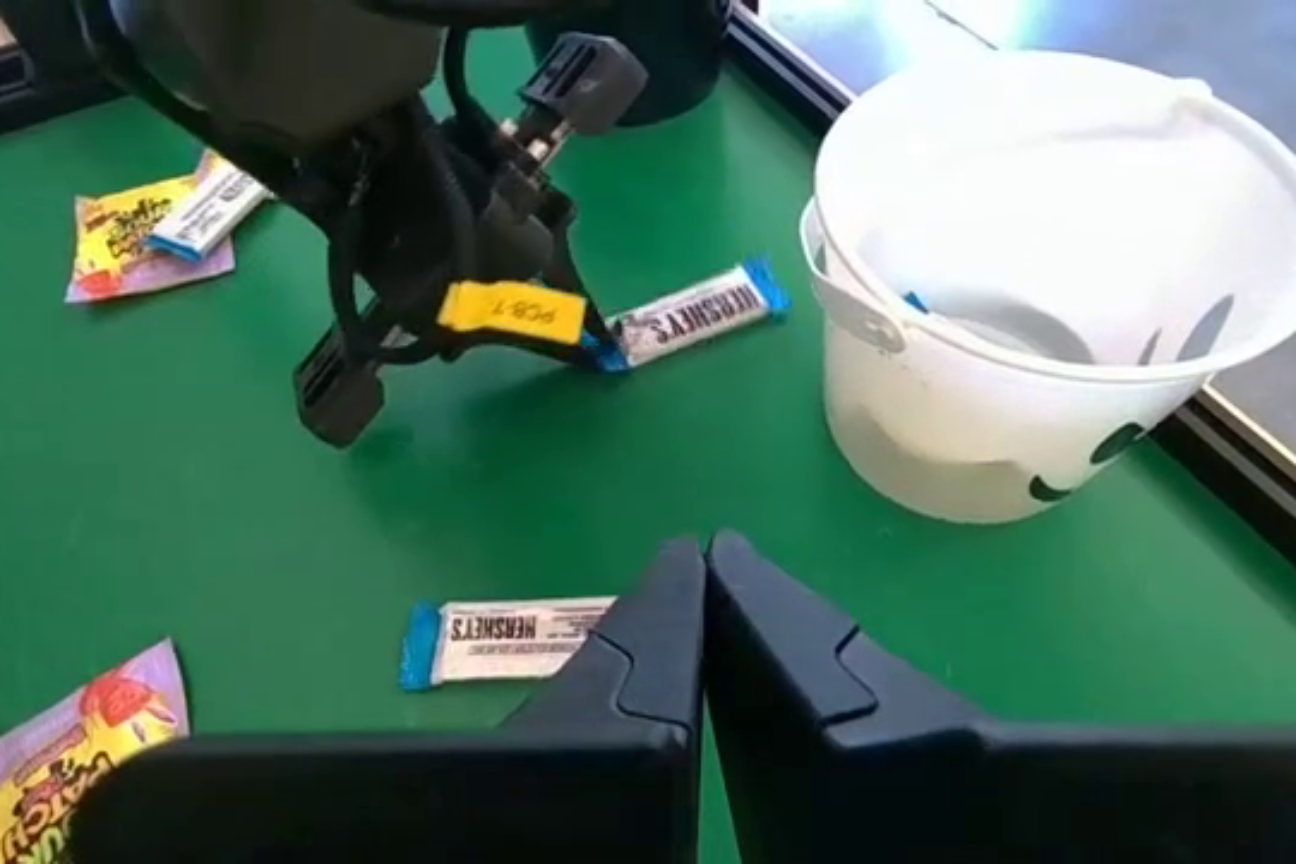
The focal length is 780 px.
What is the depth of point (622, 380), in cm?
35.0
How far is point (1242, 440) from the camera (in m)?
0.299
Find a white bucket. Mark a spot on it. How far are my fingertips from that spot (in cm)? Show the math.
Where the fingertips would meet: pixel (707, 565), depth ≈ 10.9 cm
White bucket: pixel (1059, 195), depth ≈ 30.2 cm
Ahead = object depth - fingertip depth = 30.2 - 10.9 = 19.3 cm
Right of the fingertips ≈ 15.7 cm
Down from the fingertips ≈ -11.1 cm
Total distance = √(ahead² + right² + down²) = √(19.3² + 15.7² + (-11.1)²) = 27.2 cm
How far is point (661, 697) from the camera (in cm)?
6.1
